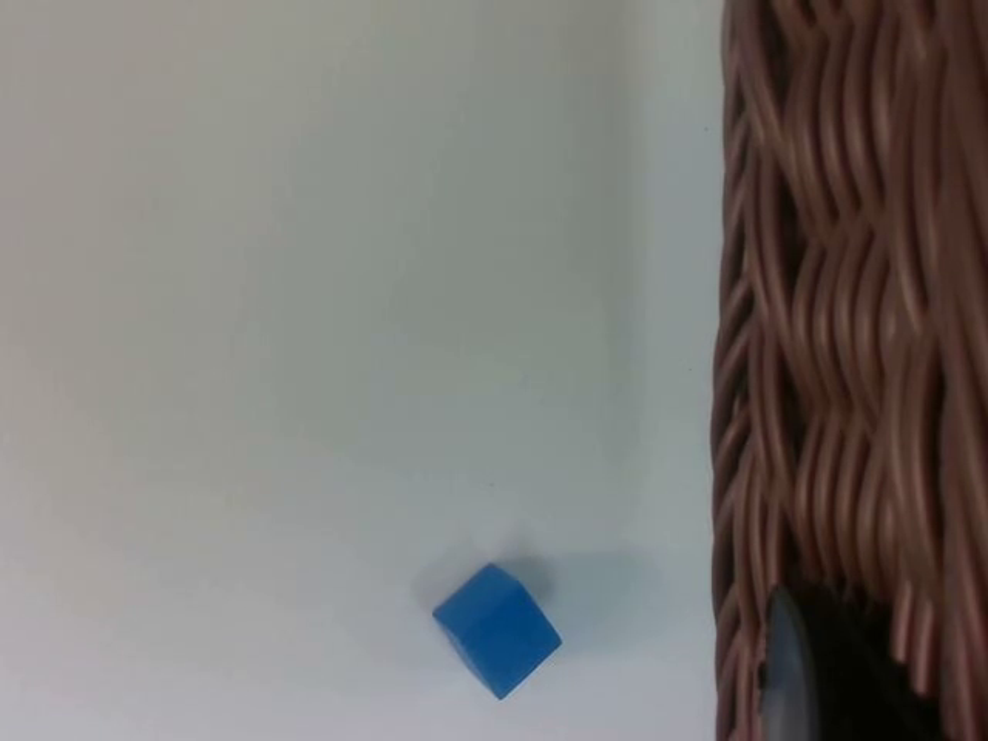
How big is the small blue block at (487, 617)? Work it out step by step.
Physical size: about 3.9 cm
Edge pixels: (461, 587), (533, 671)
Size in the image = sqrt((533 - 461)^2 + (671 - 587)^2) = 111 px
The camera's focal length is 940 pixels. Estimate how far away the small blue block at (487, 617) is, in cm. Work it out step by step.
Distance from the camera = focal length * physical size / size in the image = 940 * 3.9 / 111 = 33.0 cm
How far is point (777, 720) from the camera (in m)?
0.11
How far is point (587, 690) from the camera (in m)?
0.37
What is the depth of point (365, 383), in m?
0.33
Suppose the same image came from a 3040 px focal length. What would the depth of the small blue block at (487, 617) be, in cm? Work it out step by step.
Distance from the camera = focal length * physical size / size in the image = 3040 * 3.9 / 111 = 106.8 cm
